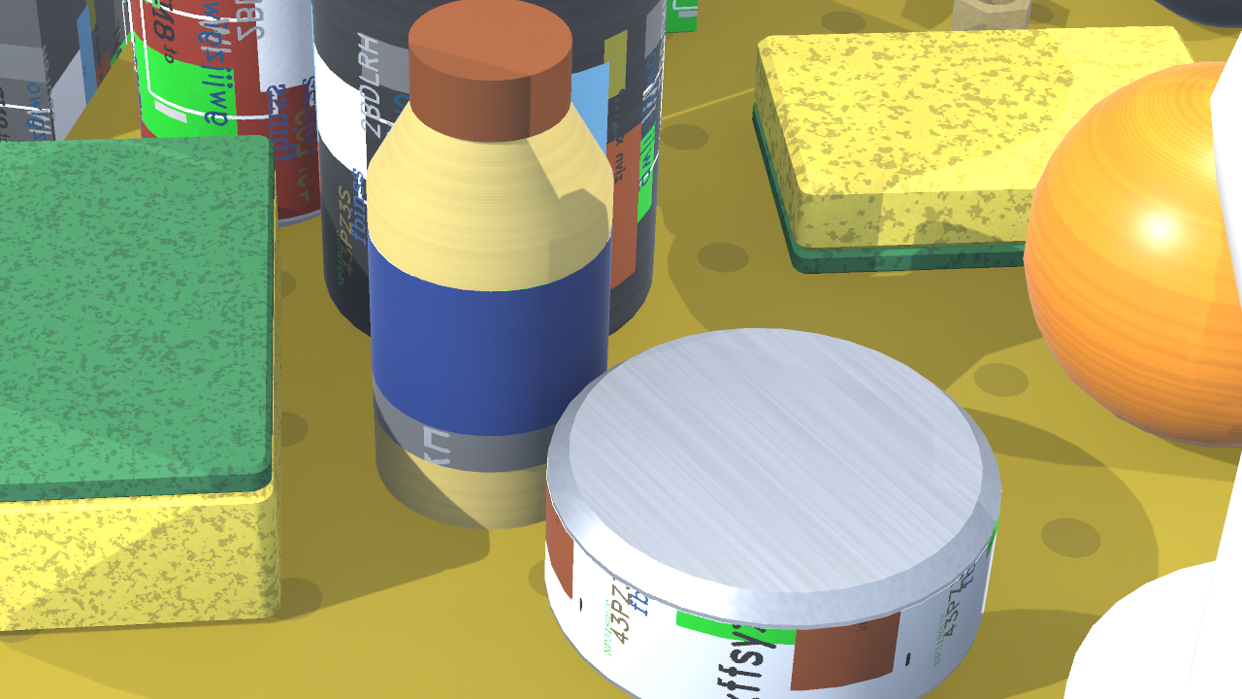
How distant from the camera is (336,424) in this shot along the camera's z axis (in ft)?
1.709

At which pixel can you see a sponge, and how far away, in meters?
[929,136], 0.573 meters

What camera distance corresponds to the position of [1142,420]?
1.658ft

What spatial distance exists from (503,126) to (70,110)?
19.3cm

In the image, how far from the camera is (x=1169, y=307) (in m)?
0.482

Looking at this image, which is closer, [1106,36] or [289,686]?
[289,686]

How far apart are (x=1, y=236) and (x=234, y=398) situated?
7.4 centimetres

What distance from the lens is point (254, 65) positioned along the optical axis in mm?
546

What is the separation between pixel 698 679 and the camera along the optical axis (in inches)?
17.46

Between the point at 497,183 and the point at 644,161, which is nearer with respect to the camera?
the point at 497,183

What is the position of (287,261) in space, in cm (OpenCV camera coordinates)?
(-7.6, -2.0, 56.7)

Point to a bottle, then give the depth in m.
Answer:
[484,264], 0.457 m

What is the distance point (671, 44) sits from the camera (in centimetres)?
65.1

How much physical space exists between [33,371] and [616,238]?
0.127 metres

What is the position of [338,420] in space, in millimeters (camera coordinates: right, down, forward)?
(-59, 15, 522)

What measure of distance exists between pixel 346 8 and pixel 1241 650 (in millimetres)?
217

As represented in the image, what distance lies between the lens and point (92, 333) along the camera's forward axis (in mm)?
479

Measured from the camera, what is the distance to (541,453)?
488mm

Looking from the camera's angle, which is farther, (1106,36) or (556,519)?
(1106,36)
